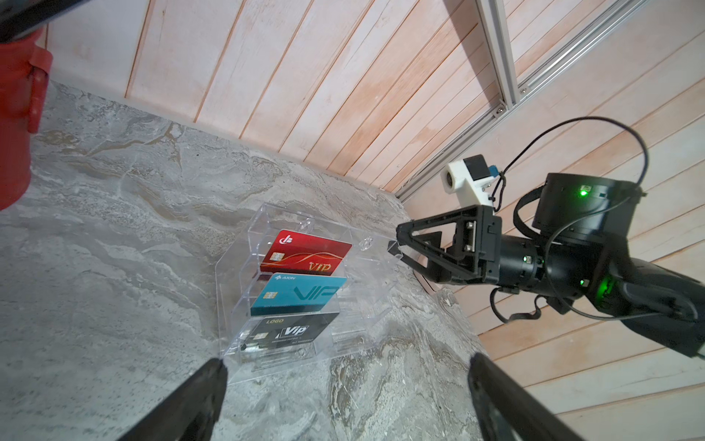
Question: camera to point column 480, row 86 longer than camera to the teal card at column 297, row 296?
Answer: Yep

Question: Depth of point column 257, row 325 from the viewer (millimetres)?
Answer: Approx. 192 mm

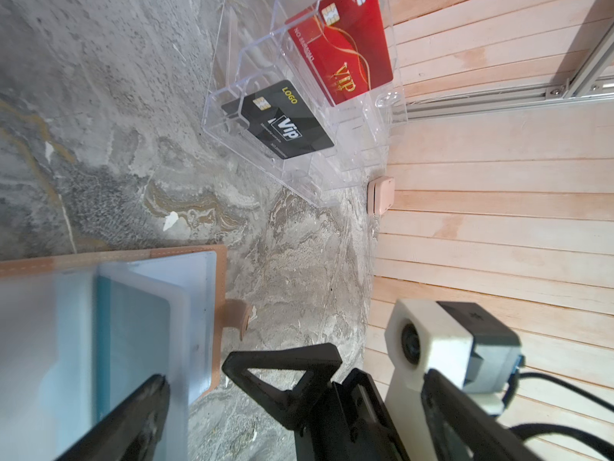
Question: camera to point column 460, row 332 longer than camera to point column 410, row 221?
Answer: Nope

Question: Depth of point column 25, row 72 from the viewer (millimetres)?
Answer: Approx. 94 mm

